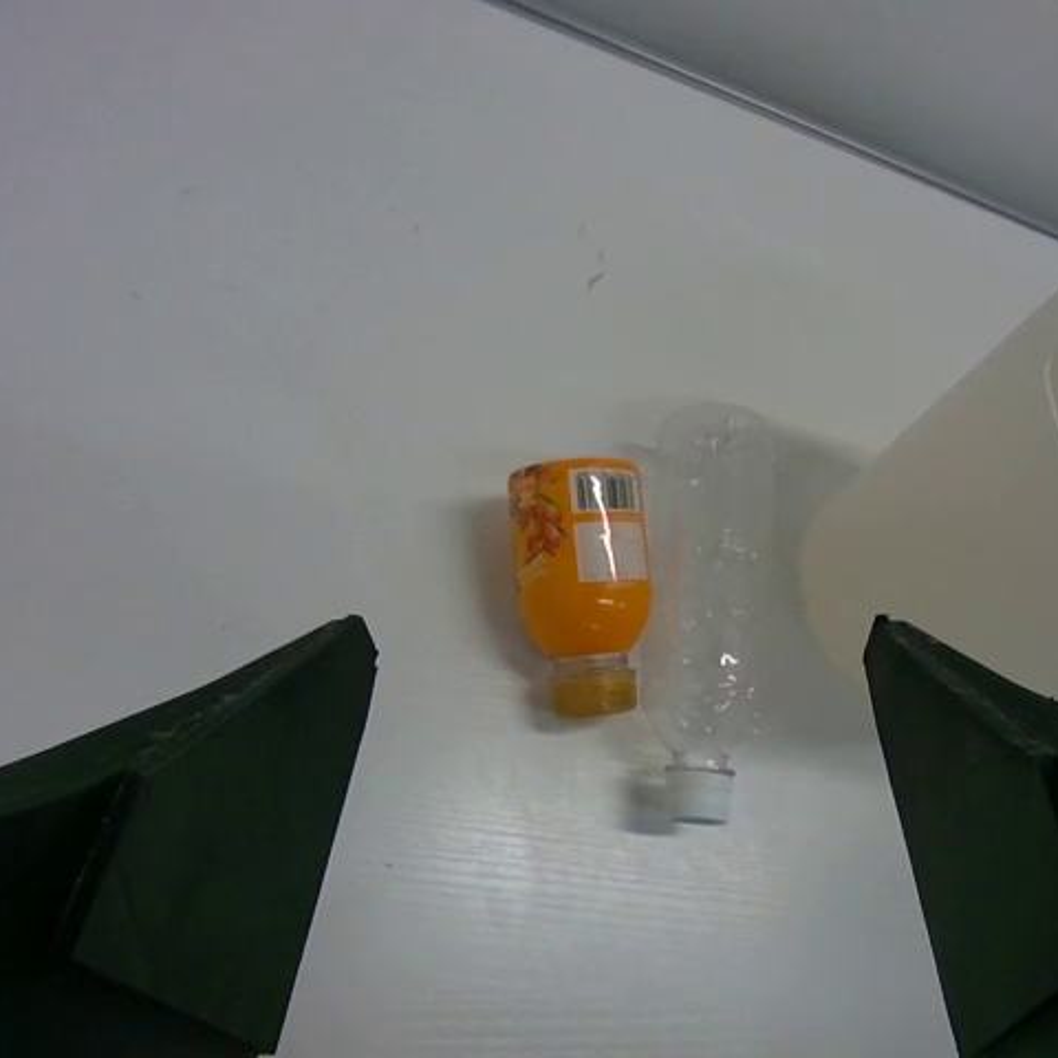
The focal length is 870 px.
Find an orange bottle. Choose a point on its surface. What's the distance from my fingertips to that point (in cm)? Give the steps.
Where the fingertips would meet: pixel (616, 637), depth: about 14.9 cm
Orange bottle: pixel (576, 508), depth: about 38.0 cm
Ahead = object depth - fingertip depth = 38.0 - 14.9 = 23.1 cm
Right of the fingertips: about -2.8 cm
Down from the fingertips: about -2.8 cm
Straight-line distance = sqrt(ahead^2 + right^2 + down^2) = sqrt(23.1^2 + (-2.8)^2 + (-2.8)^2) = 23.4 cm
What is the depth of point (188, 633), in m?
0.36
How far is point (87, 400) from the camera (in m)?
0.38
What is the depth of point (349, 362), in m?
0.44
